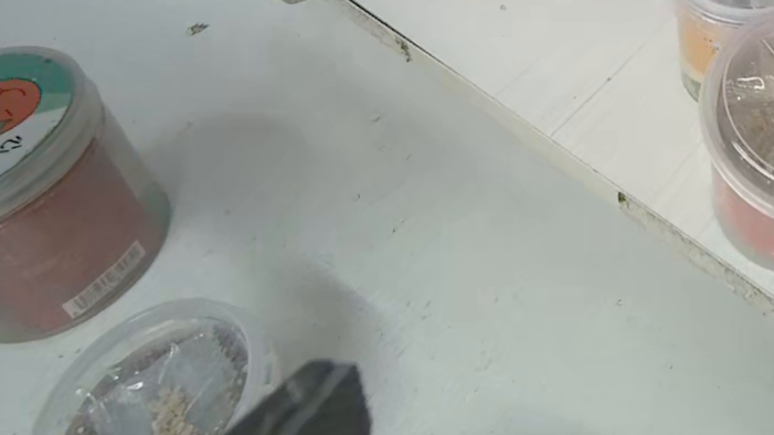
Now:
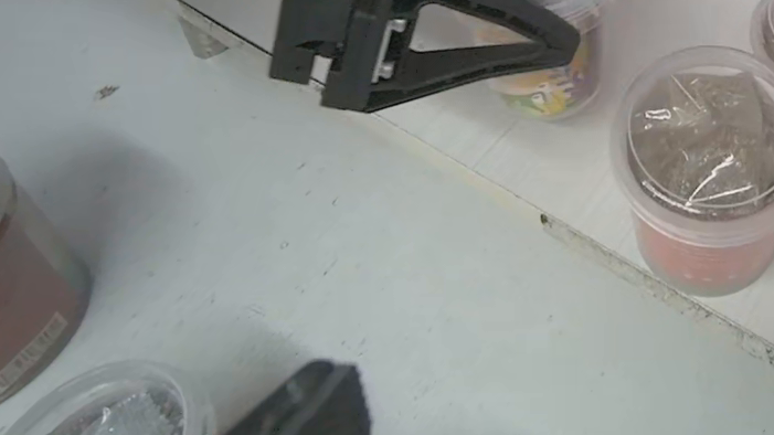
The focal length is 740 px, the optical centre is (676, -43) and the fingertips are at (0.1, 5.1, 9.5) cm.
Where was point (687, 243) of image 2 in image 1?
out of view
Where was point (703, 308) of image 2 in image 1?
out of view
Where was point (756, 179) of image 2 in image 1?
out of view
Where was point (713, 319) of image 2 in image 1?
out of view
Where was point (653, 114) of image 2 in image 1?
[746, 83]
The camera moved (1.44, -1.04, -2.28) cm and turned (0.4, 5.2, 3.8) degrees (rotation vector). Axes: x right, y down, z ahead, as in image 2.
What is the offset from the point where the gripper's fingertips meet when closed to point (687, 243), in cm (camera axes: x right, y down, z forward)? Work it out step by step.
In image 1: out of view, so can't triangulate
Depth by eye ≈ 26.8 cm
Right of the camera ≈ 0.4 cm
Down from the camera ≈ 9.7 cm
From the fingertips = (right, down, depth) - fingertips = (0.4, 9.7, 26.8) - (0.1, 5.1, 9.5) = (0.3, 4.6, 17.3) cm
Between the fingers? no
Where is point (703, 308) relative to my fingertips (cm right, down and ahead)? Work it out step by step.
In image 1: out of view, so can't triangulate
Depth by eye ≈ 30.1 cm
Right of the camera ≈ 1.1 cm
Down from the camera ≈ 13.3 cm
From the fingertips = (right, down, depth) - fingertips = (1.1, 13.3, 30.1) - (0.1, 5.1, 9.5) = (1.0, 8.2, 20.6) cm
Between the fingers? no
